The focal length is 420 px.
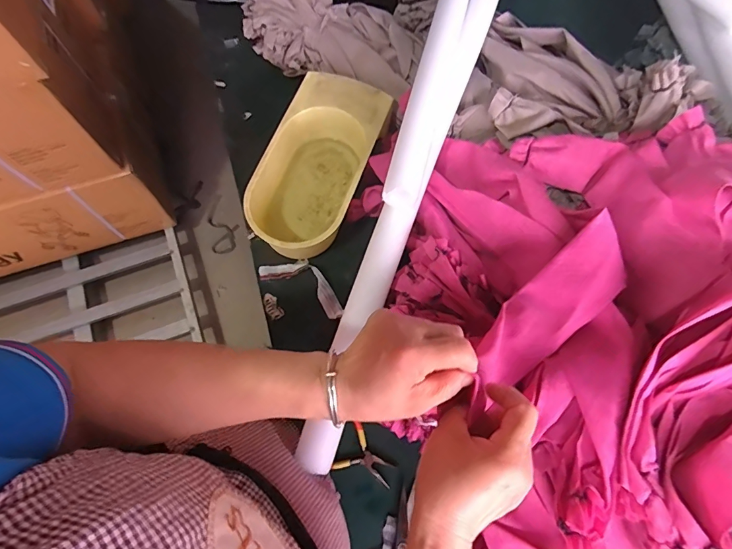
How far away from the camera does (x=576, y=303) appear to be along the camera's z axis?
459 mm

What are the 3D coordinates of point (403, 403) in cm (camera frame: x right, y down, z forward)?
(2.9, 10.0, 32.3)

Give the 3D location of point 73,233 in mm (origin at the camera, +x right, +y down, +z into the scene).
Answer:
(-781, -111, 1101)

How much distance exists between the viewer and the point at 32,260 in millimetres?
1149

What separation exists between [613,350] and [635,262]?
0.437ft

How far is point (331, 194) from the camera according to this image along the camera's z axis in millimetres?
682

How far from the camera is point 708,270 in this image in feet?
1.57

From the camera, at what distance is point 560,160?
1.818 ft

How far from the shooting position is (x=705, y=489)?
371mm

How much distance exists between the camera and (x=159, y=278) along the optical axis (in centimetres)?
121.1

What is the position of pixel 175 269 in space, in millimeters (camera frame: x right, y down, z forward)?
(-554, -15, 1202)

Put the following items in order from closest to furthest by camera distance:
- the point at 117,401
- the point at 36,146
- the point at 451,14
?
the point at 117,401 < the point at 451,14 < the point at 36,146

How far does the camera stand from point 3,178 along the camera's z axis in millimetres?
867

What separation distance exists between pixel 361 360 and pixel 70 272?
119.9 centimetres

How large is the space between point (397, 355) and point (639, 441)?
10.43 inches

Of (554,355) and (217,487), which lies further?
(554,355)

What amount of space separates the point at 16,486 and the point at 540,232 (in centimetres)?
52.6

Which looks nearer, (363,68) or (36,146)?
(363,68)

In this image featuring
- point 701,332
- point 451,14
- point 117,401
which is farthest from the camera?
point 451,14

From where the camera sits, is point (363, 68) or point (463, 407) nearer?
point (463, 407)

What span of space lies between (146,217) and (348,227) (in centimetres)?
76.9

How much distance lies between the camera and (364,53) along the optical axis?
0.67m

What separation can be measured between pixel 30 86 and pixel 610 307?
94.0 cm
